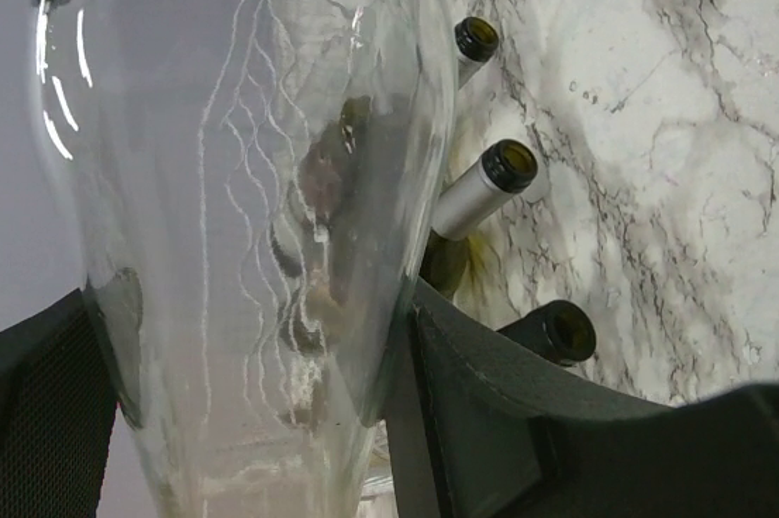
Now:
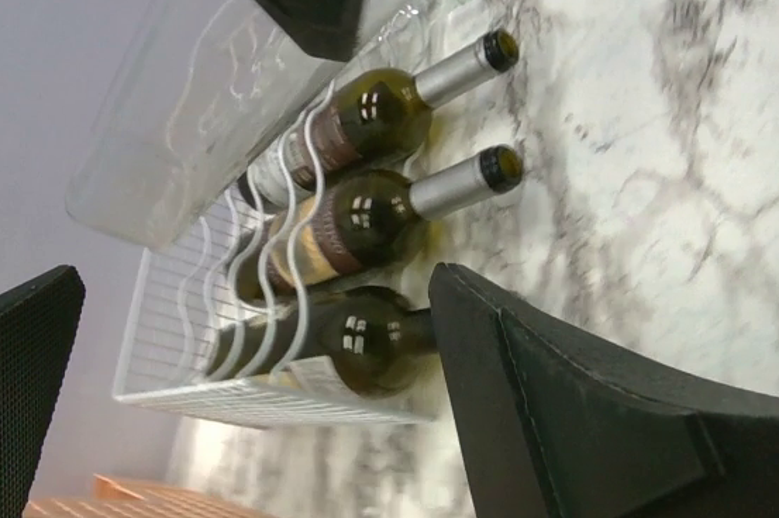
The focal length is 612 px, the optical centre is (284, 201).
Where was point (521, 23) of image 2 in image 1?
[497, 1]
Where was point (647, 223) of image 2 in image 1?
[692, 178]
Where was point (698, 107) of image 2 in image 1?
[706, 32]
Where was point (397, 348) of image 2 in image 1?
hidden
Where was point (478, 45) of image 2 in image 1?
[454, 40]
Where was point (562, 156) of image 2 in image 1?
[578, 129]
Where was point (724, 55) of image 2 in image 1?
out of view
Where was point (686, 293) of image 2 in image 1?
[763, 249]
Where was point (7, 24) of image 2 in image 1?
[22, 162]
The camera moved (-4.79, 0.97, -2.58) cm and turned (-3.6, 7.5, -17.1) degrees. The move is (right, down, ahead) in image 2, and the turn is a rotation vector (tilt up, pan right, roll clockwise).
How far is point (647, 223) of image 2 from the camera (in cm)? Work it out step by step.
In image 1: (692, 178)
Lens distortion: small
Without the rotation = (692, 178) rotated by (3.6, -7.5, 17.1) degrees = (581, 244)
Shift in x = 581 - 647 = -66 px
Pixels from centre = 581 - 284 = 297 px
Depth = (focal length * move right - pixels from centre * move ahead) / shift = (612 * (-4.79) - 297 * (-2.58)) / (-66) = (-2931.48 - (-766.26)) / (-66) = -2165.22 / (-66) = 32.8 cm
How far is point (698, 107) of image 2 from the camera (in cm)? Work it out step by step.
In image 1: (706, 32)
Lens distortion: small
Without the rotation = (706, 32) rotated by (3.6, -7.5, 17.1) degrees = (635, 118)
Shift in x = 635 - 698 = -63 px
Pixels from centre = 635 - 284 = 351 px
Depth = (focal length * move right - pixels from centre * move ahead) / shift = (612 * (-4.79) - 351 * (-2.58)) / (-63) = (-2931.48 - (-905.58)) / (-63) = -2025.9 / (-63) = 32.2 cm
